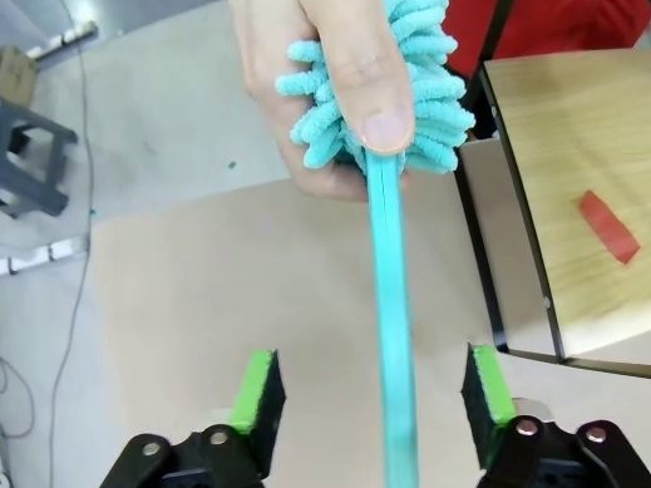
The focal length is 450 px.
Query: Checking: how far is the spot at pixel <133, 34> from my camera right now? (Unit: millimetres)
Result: In this image, the depth of the spot at pixel <133, 34> is roughly 1640 mm.
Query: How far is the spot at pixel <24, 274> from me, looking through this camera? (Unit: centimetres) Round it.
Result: The camera sees the spot at pixel <24, 274> at a depth of 144 cm.
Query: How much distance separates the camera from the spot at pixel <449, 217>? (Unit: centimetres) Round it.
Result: The spot at pixel <449, 217> lies at roughly 42 cm from the camera.
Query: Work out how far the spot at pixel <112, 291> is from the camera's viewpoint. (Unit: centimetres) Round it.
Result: From the lens, the spot at pixel <112, 291> is about 45 cm away.
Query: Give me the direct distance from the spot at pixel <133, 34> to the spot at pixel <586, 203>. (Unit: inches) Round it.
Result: The distance of the spot at pixel <133, 34> from the spot at pixel <586, 203> is about 74 in.
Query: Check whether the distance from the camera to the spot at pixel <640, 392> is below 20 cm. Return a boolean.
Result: false
